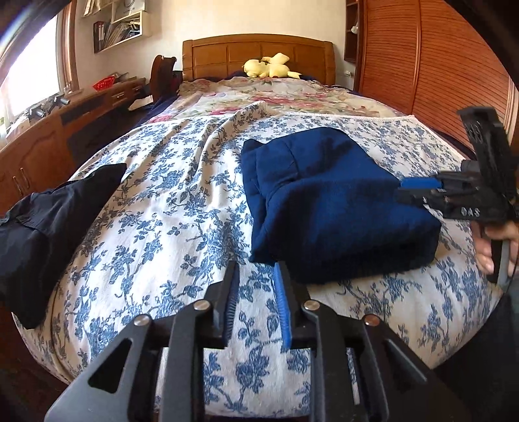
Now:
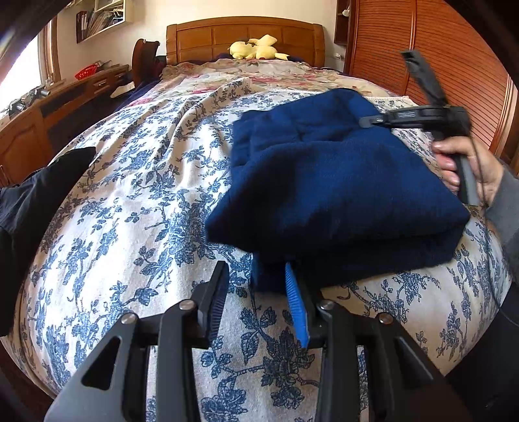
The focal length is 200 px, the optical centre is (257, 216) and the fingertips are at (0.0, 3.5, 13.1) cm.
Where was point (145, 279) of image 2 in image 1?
[191, 279]
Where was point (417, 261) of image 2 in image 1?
[402, 268]
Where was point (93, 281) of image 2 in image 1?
[142, 281]
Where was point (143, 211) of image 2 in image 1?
[182, 226]
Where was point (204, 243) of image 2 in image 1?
[237, 253]
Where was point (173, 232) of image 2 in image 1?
[211, 244]
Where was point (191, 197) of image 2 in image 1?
[223, 216]
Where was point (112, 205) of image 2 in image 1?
[151, 219]
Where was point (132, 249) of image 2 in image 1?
[178, 256]
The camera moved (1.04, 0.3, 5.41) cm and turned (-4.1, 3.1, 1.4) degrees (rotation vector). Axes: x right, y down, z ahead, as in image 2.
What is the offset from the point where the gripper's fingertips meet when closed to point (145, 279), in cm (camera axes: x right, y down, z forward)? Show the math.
Same point in image 1: (191, 279)
Lens distortion: too large to triangulate
Estimated depth: about 12.4 cm
Right of the camera: about -8.2 cm
Down from the camera: about 4.6 cm
Offset = (right, down, depth) - fingertips = (-8.2, 4.6, 12.4) - (0.0, 3.5, 13.1) = (-8.2, 1.1, -0.7) cm
Between the fingers? no
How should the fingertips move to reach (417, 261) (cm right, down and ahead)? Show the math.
Same point in image 1: (402, 268)
Lens distortion: too large to triangulate
Estimated depth: about 13.2 cm
Right of the camera: about 14.2 cm
Down from the camera: about 4.1 cm
Offset = (right, down, depth) - fingertips = (14.2, 4.1, 13.2) - (0.0, 3.5, 13.1) = (14.2, 0.6, 0.1) cm
Between the fingers? no
